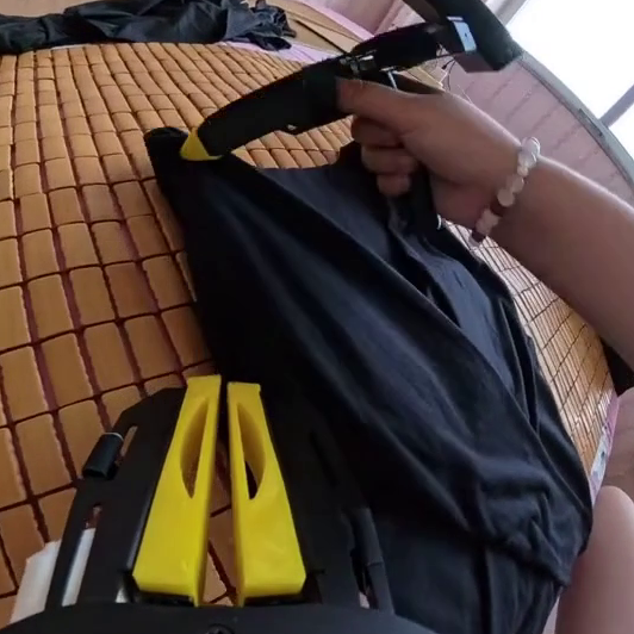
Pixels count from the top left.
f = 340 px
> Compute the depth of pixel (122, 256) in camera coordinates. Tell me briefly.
Pixel (122, 256) lies at roughly 19.5cm from the camera.
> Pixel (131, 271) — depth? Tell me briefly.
By my estimate, pixel (131, 271) is 19.3cm from the camera.
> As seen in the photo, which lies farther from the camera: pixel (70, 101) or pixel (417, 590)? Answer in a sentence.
Looking at pixel (70, 101) and pixel (417, 590), the one further back is pixel (70, 101).
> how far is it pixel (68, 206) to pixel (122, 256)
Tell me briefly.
Taking depth into account, pixel (68, 206) and pixel (122, 256) are 6.5cm apart.
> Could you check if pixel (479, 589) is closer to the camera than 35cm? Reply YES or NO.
YES
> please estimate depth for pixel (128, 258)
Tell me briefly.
Pixel (128, 258) sits 19.7cm from the camera.
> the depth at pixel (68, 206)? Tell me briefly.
The z-distance from the camera to pixel (68, 206) is 19.3cm.
